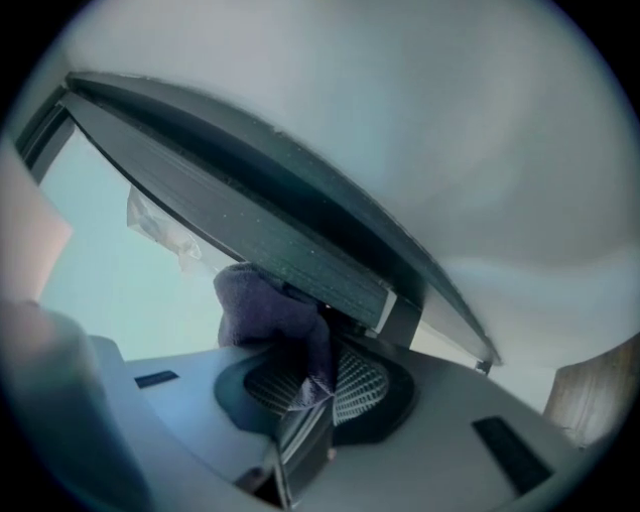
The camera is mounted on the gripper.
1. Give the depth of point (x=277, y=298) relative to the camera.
Depth: 9.9 cm.
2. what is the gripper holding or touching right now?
a dark purple fuzzy, fabric-like thing
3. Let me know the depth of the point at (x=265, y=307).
Maybe 9.7 cm.
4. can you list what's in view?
gripper with ribbed fingers, dark purple fuzzy item, long dark grey panel or edge, clear crumpled plastic, pale surfaces, a bit of brown wood-like surface
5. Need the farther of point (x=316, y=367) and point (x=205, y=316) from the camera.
It's point (x=205, y=316).
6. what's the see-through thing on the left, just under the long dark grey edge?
it looks like a crumpled piece of clear plastic.
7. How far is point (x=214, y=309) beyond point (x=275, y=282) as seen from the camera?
Approximately 21.3 cm.
